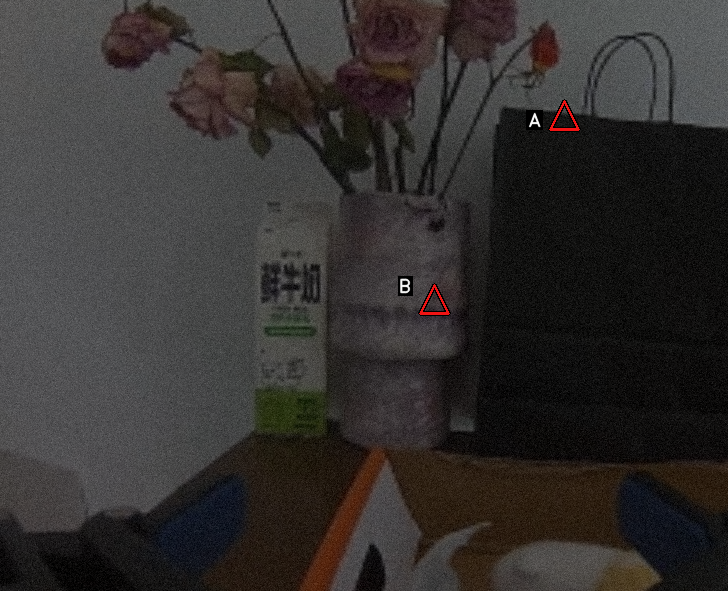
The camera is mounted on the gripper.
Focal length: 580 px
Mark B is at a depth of 52.5 centimetres.
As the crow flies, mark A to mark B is 21.0 centimetres.
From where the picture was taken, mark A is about 49.9 centimetres away.
